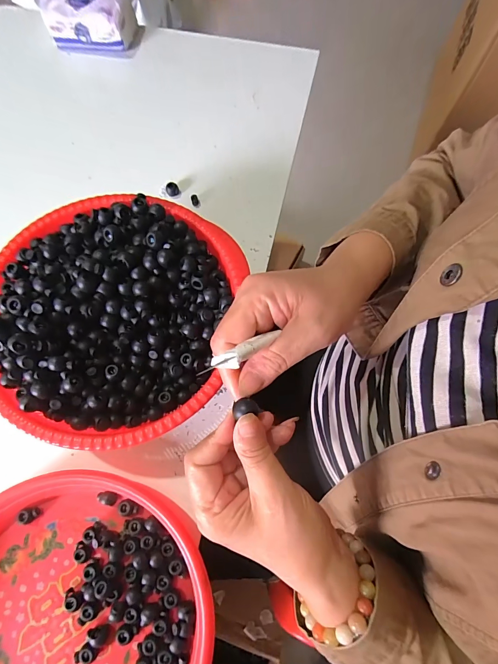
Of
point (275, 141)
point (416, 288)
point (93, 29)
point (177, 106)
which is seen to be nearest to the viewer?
point (416, 288)

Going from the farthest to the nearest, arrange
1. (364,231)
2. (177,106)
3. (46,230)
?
(177,106), (46,230), (364,231)

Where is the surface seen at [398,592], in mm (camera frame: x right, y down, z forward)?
(95, 167, 177)

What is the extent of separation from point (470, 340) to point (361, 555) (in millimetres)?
155

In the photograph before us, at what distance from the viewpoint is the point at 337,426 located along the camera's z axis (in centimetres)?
29.8

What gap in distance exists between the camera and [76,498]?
0.291 m

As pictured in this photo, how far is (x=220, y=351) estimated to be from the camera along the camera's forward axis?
7.46 inches

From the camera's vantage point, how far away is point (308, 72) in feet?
1.922

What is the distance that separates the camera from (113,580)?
254 mm

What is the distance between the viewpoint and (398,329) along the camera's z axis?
0.700 feet

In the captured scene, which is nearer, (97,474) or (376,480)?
(376,480)

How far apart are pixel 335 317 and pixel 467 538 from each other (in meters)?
0.130

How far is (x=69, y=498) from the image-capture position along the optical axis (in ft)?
0.953

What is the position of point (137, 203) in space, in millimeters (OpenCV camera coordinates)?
(-104, -111, 314)

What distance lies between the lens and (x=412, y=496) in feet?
0.558

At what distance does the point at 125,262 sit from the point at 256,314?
15.0 centimetres

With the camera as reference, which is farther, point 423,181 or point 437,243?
point 423,181

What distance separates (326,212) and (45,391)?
1.888 metres

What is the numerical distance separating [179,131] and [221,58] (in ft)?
0.481

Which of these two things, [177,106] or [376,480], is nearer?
[376,480]

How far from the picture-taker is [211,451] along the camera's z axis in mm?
179

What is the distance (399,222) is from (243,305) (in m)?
0.144

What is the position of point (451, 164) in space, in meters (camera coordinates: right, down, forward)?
(0.170, -0.134, 0.297)
